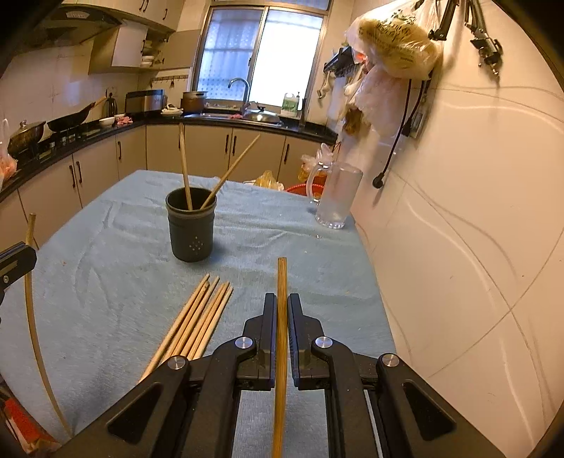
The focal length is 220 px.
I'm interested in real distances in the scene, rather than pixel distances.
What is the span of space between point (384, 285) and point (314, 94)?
5.662 feet

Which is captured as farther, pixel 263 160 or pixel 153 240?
pixel 263 160

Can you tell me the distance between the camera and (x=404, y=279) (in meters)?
0.47

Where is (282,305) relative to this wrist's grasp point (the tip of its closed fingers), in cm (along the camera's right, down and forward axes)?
(0.2, -0.4, -2.0)

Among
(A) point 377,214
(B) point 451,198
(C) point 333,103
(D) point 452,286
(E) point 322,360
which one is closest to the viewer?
(E) point 322,360

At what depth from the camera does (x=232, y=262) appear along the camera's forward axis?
0.36 m

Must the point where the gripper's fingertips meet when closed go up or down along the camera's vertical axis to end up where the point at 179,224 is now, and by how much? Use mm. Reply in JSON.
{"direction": "up", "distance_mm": 63}

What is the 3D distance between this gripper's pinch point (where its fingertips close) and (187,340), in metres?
0.17

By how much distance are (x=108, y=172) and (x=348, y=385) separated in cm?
153.4

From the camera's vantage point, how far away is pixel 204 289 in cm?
29.9

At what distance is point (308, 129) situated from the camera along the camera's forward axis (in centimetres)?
150.7

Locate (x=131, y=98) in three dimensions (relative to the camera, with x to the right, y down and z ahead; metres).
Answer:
(-1.111, -1.101, 1.077)

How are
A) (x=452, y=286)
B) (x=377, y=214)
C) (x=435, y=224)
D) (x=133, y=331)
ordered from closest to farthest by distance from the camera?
(x=133, y=331) < (x=452, y=286) < (x=435, y=224) < (x=377, y=214)

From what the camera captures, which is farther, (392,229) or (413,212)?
(392,229)

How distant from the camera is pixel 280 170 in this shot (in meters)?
1.47

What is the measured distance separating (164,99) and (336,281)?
1.88 meters

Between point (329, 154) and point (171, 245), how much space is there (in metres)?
1.07

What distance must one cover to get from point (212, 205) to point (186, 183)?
0.233 feet

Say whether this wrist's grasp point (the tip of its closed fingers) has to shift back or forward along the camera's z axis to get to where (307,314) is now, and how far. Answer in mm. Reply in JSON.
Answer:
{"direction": "forward", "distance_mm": 175}

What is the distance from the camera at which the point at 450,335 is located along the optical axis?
0.891ft

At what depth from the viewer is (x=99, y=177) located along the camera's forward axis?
3.087 feet

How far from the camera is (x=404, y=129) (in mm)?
484

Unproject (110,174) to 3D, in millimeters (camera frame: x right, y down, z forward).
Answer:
(-1082, -446, 1039)

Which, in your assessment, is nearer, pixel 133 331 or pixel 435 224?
pixel 133 331

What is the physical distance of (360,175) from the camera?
444mm

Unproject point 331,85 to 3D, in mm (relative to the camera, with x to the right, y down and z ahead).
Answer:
(432, -1277, 1373)

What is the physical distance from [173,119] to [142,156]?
39.2 centimetres
